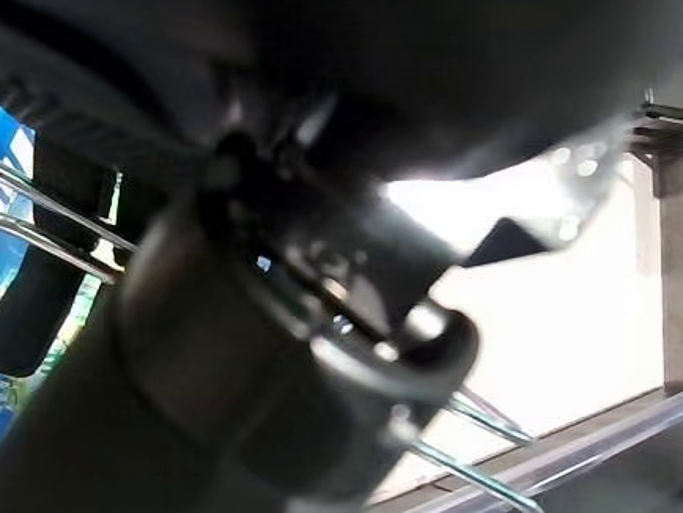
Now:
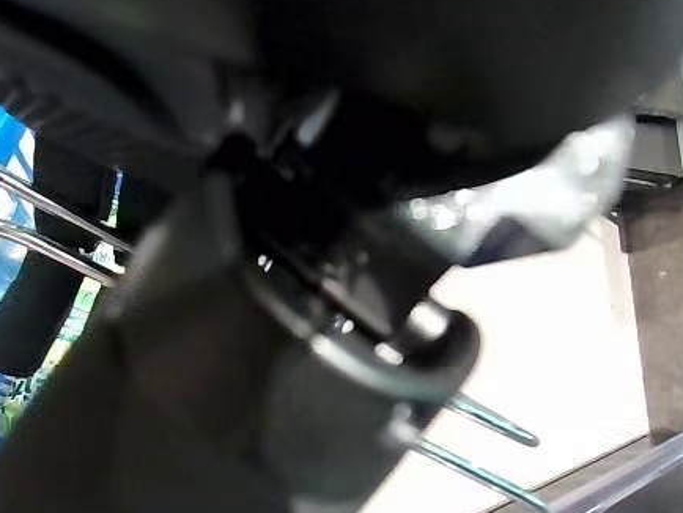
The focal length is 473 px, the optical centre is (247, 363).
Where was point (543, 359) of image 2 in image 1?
[559, 309]
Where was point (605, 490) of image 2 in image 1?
[607, 440]
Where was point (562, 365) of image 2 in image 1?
[578, 315]
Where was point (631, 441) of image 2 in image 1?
[644, 393]
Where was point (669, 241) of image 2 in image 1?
out of view
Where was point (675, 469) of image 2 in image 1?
out of view
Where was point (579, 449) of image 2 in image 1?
[588, 400]
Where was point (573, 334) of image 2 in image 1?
[593, 283]
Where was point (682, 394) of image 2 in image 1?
out of view
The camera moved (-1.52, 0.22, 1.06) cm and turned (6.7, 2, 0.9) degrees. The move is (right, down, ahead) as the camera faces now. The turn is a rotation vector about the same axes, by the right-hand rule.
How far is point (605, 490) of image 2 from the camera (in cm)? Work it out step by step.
In image 1: (607, 440)
Lens distortion: small
With the camera's turn undone = (607, 440) rotated by (-6.7, -2, -0.9) degrees = (592, 490)
Shift in x = 592 - 605 = -13 px
Pixels from centre = 592 - 247 = 345 px
Depth = (focal length · move right - pixels from centre · move ahead) / shift = (473 · (-1.52) - 345 · 1.06) / (-13) = (-718.96 - 365.7) / (-13) = -1084.66 / (-13) = 83.4 cm
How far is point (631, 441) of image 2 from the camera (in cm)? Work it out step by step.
In image 1: (644, 393)
Lens distortion: small
With the camera's turn undone = (644, 393) rotated by (-6.7, -2, -0.9) degrees = (623, 441)
Shift in x = 623 - 631 = -8 px, too small to triangulate
Depth ≈ 113.4 cm
